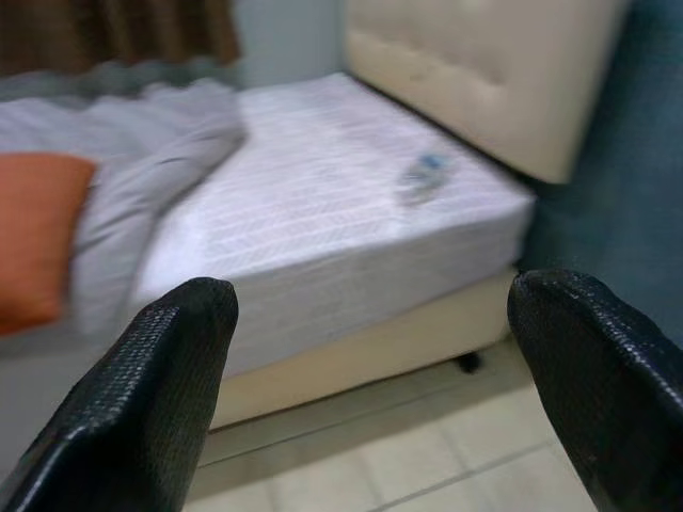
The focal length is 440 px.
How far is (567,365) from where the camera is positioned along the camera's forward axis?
0.079 metres

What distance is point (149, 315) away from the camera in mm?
75

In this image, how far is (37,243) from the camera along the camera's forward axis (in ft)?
1.692

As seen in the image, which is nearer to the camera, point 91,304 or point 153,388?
point 153,388

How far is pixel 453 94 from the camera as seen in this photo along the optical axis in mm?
911

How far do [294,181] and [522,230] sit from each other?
0.461 metres

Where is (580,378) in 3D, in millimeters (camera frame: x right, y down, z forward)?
(41, 21, 74)

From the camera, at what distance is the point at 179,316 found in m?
0.075

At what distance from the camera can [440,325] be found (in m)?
0.882

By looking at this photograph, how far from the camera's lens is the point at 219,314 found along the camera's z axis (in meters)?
0.092

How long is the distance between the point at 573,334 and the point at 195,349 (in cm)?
6.7

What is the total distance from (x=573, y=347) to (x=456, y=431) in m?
0.919

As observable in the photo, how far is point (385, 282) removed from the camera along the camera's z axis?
2.484ft

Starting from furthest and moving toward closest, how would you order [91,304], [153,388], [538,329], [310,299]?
[310,299] → [91,304] → [538,329] → [153,388]

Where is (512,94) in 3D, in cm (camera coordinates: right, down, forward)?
(29.7, -28.4, 75.7)

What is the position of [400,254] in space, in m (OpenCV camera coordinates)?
(0.097, -0.002, 0.742)

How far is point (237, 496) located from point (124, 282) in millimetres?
472

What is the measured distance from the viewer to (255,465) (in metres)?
0.853

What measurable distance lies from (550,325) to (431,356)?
883mm

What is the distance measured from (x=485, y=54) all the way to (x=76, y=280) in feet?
2.531

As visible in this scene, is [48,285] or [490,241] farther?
[490,241]

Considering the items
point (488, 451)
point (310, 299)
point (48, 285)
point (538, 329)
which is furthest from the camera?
point (488, 451)

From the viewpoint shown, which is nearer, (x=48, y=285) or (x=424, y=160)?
(x=48, y=285)
